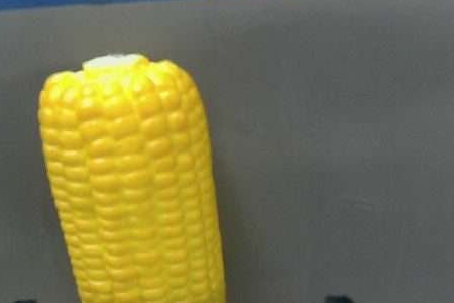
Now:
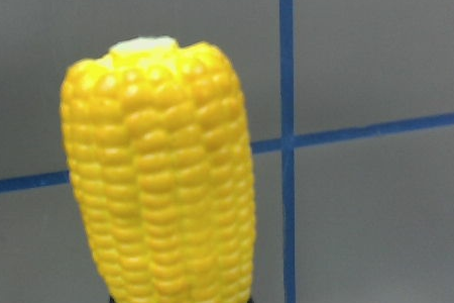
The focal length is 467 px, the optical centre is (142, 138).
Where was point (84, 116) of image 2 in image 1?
moved
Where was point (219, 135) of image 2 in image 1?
moved
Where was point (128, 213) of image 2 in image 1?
moved
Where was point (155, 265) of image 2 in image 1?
moved
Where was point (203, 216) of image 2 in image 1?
moved
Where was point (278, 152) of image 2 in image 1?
out of view
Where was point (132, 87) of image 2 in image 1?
moved
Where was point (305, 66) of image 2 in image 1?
out of view
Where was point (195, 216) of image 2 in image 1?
moved
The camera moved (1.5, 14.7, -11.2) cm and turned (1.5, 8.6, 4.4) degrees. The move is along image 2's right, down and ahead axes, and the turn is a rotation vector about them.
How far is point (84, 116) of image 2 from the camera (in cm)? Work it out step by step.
Same point in image 1: it moved, so can't triangulate
Depth by eye ≈ 10.7 cm
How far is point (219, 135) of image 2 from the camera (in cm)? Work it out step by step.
Same point in image 1: it moved, so can't triangulate
Depth by eye ≈ 10.8 cm
